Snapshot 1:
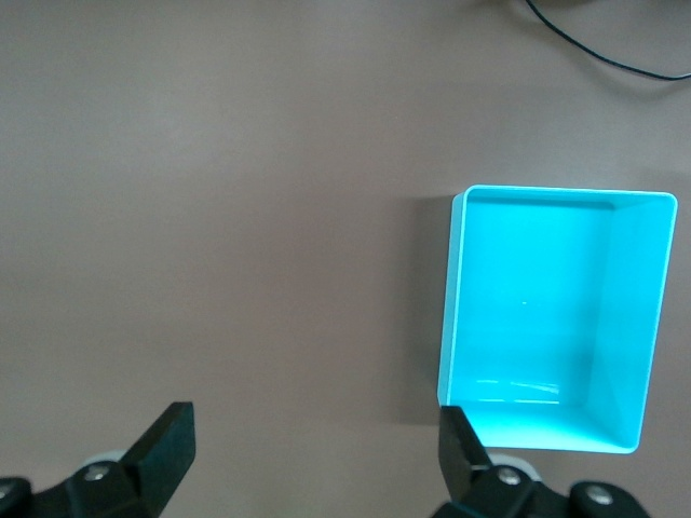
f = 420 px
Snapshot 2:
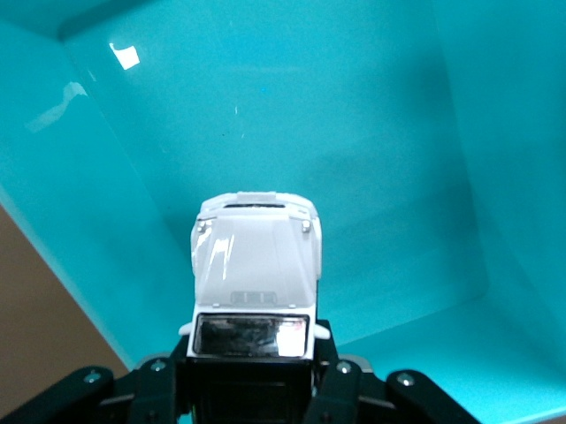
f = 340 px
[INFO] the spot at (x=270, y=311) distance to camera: 0.124 m.
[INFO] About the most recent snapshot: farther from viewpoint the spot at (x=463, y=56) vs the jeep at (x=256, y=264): The spot at (x=463, y=56).
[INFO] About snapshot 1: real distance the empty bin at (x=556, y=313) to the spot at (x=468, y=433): 0.542 m.
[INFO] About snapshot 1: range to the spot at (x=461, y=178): 0.570 m.
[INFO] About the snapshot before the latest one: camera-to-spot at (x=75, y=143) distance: 0.575 m.
